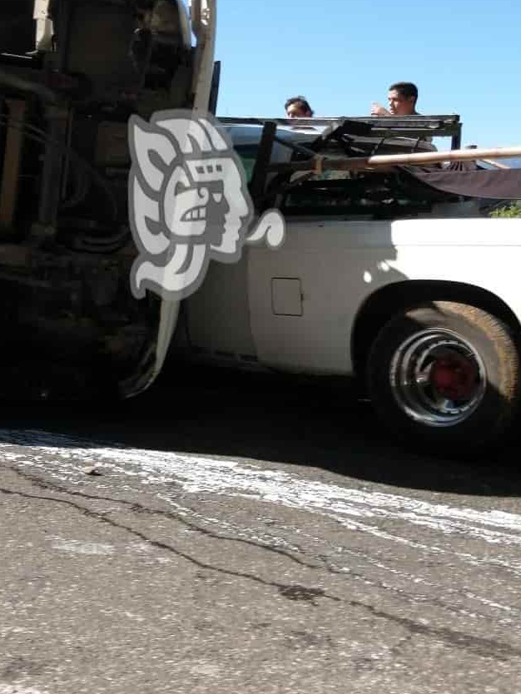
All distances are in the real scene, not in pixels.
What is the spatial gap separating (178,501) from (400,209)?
110 inches

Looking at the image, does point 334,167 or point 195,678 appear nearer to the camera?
point 195,678

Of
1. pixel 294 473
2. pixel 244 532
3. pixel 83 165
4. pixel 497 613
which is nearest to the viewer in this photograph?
pixel 497 613

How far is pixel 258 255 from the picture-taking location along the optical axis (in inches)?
252

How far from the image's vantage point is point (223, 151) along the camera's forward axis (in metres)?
6.35

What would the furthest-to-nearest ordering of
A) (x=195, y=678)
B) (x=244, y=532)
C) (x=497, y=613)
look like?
(x=244, y=532), (x=497, y=613), (x=195, y=678)

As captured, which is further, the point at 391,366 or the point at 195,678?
the point at 391,366

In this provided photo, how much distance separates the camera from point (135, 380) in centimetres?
630

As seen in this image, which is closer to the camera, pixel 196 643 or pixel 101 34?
pixel 196 643

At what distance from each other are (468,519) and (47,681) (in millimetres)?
2229

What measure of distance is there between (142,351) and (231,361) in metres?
0.62

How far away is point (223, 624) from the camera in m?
3.31

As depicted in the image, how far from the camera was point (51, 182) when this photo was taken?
619 centimetres

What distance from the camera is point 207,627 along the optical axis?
3.28m

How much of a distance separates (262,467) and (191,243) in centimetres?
150

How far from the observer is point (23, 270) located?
619cm

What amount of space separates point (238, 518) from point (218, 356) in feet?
7.74

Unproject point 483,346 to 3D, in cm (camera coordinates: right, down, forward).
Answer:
(109, 0, 542)

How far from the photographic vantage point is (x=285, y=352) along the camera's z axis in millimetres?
6306

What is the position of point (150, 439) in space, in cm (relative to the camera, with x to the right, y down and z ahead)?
(-59, 49, 595)

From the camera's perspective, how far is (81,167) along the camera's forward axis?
6408 mm

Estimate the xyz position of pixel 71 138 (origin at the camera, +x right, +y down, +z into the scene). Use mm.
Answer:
(-1082, -1197, 6359)

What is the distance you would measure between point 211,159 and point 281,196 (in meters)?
0.70
